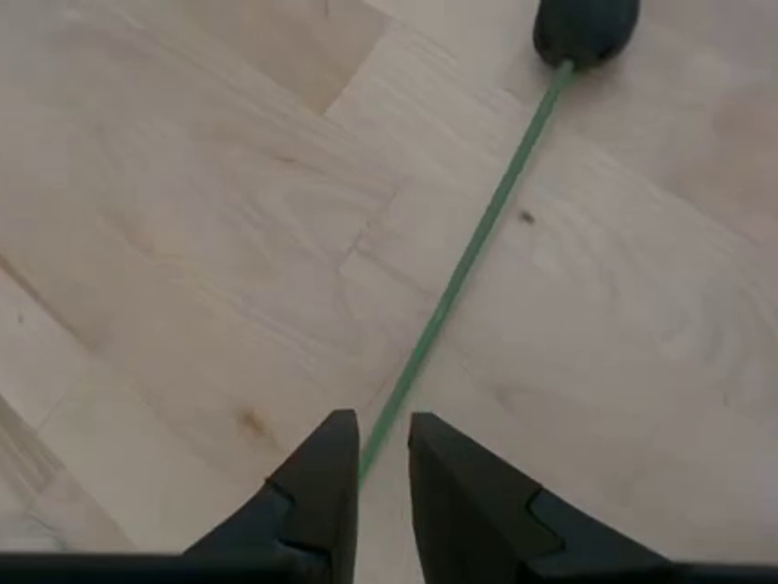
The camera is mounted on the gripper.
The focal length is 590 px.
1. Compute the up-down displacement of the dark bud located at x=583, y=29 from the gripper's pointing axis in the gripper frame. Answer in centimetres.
8.1 up
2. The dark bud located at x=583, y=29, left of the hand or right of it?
right
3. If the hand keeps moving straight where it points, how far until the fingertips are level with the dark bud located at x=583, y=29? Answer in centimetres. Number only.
11.8
